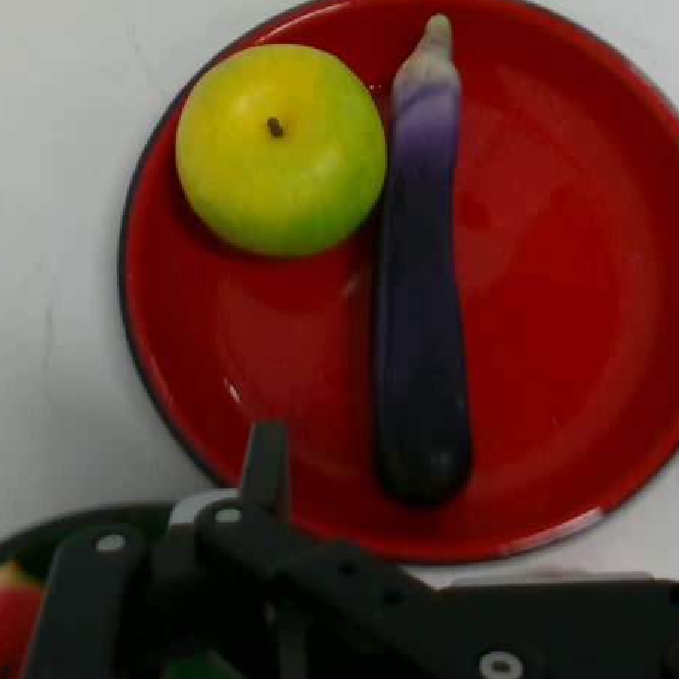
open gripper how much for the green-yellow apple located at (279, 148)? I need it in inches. approximately 3.1 inches
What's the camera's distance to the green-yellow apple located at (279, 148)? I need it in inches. approximately 12.6 inches
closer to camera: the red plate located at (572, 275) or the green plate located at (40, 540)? the green plate
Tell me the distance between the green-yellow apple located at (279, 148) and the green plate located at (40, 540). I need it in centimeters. approximately 15.9 centimeters
